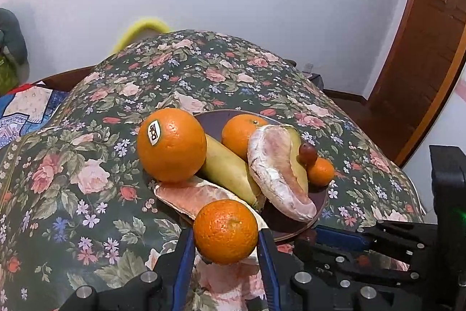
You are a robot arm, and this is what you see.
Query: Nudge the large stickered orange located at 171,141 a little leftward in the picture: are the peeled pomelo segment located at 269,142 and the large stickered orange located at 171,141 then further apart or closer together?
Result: further apart
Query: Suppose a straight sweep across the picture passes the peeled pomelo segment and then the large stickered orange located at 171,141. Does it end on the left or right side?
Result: left
